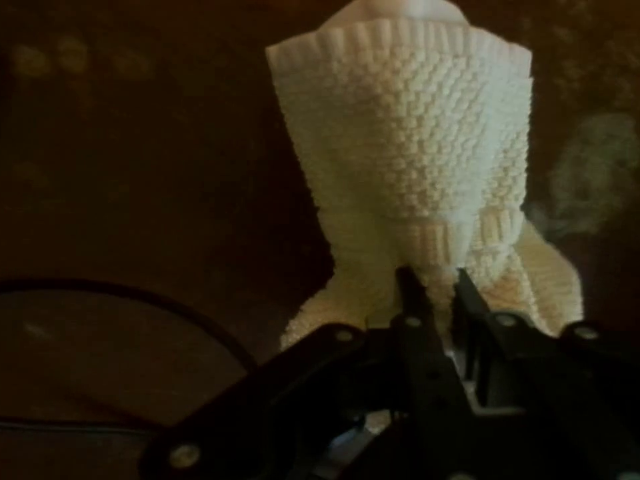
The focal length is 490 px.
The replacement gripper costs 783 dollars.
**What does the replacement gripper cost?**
783 dollars

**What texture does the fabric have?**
A bumpy, woven-looking texture with ribbed bands

**How far are the towel @ column 409, row 133 and pixel column 327, row 154 from each other, in cm? Just the number.**
3.0

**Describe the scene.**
A black gripper is pinching a cream, textured cloth over a dark brown surface. The cloth is gathered at the jaws and fans out above them. Dark cable runs across the lower left, and the lighting is dim.

**Checking: how far is pixel column 33, row 62 from my camera right now, in cm? Just the number.**
22.0

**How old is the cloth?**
I can't tell its age from a photo.

